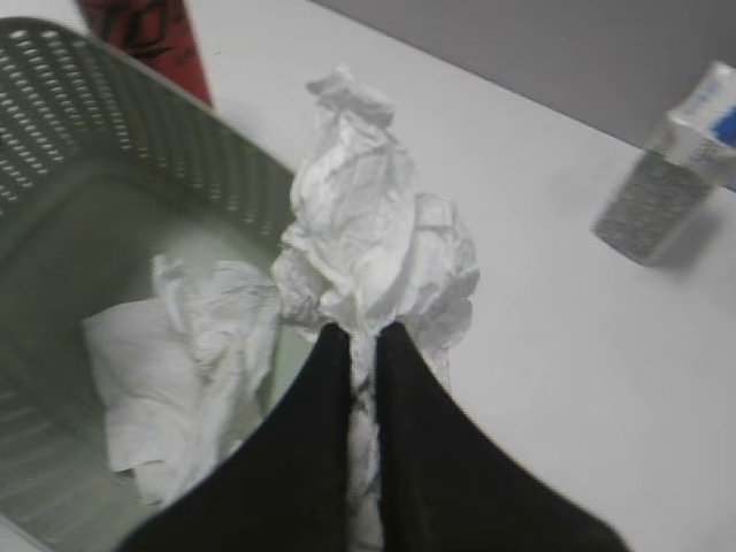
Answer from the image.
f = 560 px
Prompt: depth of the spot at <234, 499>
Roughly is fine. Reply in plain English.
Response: About 6 cm.

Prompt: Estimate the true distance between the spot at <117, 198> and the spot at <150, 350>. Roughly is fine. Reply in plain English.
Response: About 11 cm, straight-line.

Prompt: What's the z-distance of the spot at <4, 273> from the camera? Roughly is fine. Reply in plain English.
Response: 34 cm from the camera.

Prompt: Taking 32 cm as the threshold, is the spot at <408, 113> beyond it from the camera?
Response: Yes.

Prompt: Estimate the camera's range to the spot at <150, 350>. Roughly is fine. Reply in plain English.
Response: I'd estimate 32 cm.

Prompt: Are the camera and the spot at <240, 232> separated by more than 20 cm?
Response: Yes.

